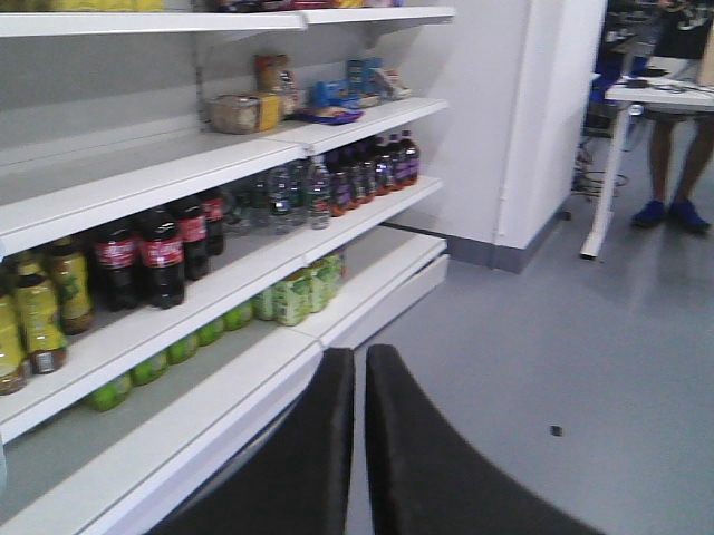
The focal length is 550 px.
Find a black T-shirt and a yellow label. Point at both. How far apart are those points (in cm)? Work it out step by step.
Black T-shirt: at (687, 25), depth ≈ 253.2 cm
Yellow label: at (36, 301), depth ≈ 93.6 cm
Offset across the image ≈ 233.5 cm
Depth offset = 253.2 − 93.6 = 159.6 cm
Total distance = √(offset across the image² + depth offset²) = √(233.5² + 159.6²) = 282.8 cm
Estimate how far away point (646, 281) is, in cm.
228.5
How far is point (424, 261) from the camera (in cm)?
210.8
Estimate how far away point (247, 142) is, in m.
1.405
